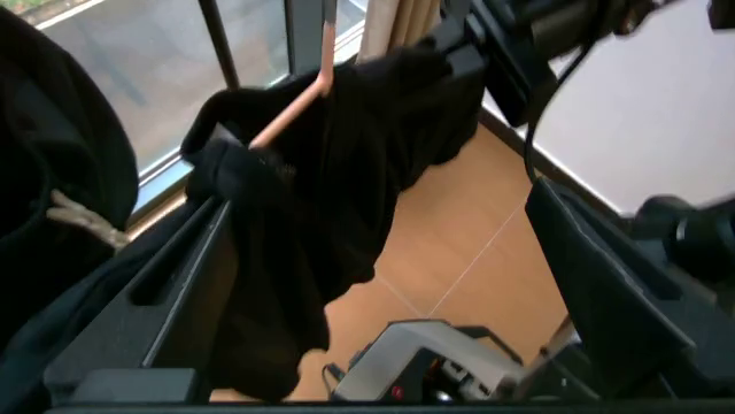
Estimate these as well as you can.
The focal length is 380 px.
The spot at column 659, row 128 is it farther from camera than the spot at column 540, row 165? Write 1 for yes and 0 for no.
0
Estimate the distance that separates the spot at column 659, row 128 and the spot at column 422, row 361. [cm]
That's roughly 98.9cm.
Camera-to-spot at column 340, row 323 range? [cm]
Maybe 127.1cm.
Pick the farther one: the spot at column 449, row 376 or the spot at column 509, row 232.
That would be the spot at column 509, row 232.
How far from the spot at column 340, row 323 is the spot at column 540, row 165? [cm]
Close to 102.1cm.
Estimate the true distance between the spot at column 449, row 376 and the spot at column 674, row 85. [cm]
Estimated: 101.9cm.
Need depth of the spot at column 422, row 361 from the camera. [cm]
The depth is 100.1cm.
